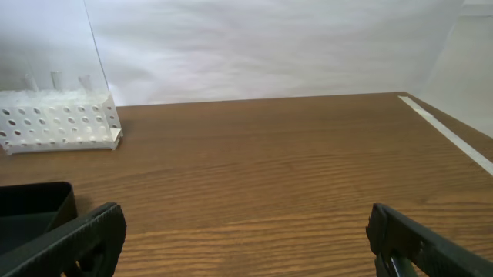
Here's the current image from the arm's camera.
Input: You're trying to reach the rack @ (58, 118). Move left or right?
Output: left
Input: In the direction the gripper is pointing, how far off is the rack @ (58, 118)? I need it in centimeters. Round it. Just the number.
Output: 27
